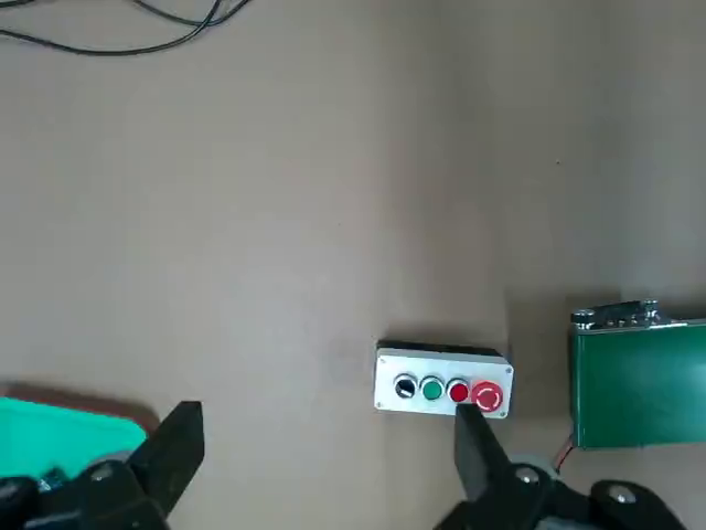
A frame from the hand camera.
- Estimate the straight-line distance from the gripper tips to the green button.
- 394 mm
